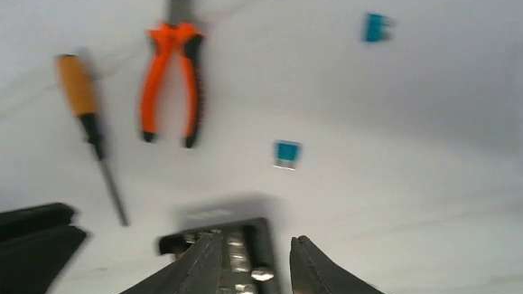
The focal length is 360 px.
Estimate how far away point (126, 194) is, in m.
0.322
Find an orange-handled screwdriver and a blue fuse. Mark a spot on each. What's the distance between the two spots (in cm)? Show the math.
Orange-handled screwdriver: pixel (77, 84), depth ~ 30.7 cm
Blue fuse: pixel (288, 151), depth ~ 27.3 cm
Gap in the image plane ~ 19.2 cm
Depth gap = 30.7 - 27.3 = 3.4 cm
Distance = sqrt(gap in the image plane**2 + depth gap**2) = sqrt(19.2**2 + 3.4**2) = 19.5 cm
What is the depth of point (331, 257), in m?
0.273
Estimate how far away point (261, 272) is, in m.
0.267
